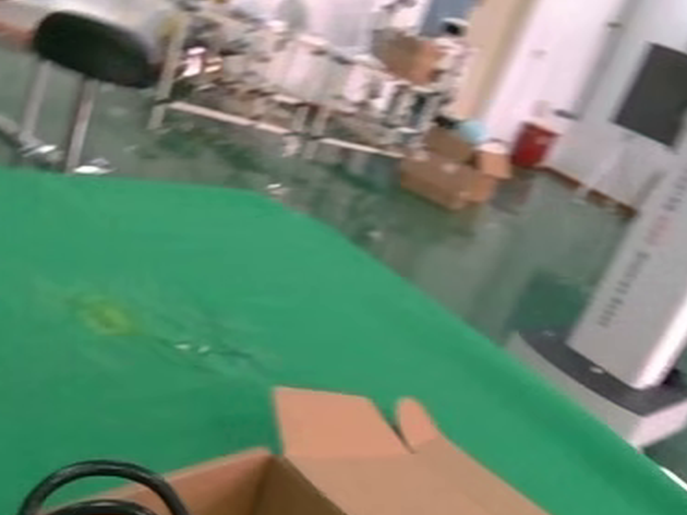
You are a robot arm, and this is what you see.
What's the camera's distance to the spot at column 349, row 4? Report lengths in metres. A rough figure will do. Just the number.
5.2

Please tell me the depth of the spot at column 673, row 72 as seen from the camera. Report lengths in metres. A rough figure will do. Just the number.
6.1

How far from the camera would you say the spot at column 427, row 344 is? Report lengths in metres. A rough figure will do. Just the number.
0.7

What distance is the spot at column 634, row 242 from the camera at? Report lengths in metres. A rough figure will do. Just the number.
2.3

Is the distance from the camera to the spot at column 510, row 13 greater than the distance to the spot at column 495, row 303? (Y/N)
Y

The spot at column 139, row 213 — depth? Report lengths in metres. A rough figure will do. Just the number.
0.8

